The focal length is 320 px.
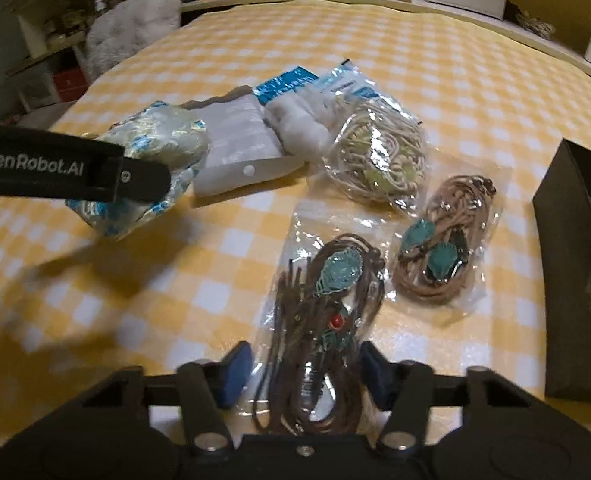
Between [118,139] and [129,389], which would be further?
[118,139]

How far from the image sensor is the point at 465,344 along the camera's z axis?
158mm

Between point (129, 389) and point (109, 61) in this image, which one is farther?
point (109, 61)

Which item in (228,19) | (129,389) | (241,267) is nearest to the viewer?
(129,389)

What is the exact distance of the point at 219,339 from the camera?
6.65 inches

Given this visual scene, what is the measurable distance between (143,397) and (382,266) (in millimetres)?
152

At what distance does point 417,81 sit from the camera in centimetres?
32.0

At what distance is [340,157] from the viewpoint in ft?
0.708

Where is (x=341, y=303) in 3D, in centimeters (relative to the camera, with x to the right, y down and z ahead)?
(2.2, 3.1, 15.3)

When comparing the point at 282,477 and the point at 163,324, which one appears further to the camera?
the point at 163,324

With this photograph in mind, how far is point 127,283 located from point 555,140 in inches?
17.10

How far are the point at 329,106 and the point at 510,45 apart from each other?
0.465 m

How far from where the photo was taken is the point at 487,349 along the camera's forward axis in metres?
0.154

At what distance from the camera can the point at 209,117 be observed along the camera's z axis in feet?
0.850

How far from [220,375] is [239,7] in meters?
0.702

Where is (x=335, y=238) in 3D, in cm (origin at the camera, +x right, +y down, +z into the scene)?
(2.6, -0.1, 20.7)

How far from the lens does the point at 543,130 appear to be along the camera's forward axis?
0.270m

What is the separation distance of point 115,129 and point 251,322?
13.1 cm

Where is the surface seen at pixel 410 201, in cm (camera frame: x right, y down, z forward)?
(8.2, -2.9, 21.9)

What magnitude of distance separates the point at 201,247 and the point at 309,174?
98 millimetres

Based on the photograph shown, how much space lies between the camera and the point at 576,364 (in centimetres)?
11.2

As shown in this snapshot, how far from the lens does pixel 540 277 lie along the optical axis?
180mm

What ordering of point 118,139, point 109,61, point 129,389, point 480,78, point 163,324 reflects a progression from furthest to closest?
point 109,61, point 480,78, point 163,324, point 118,139, point 129,389
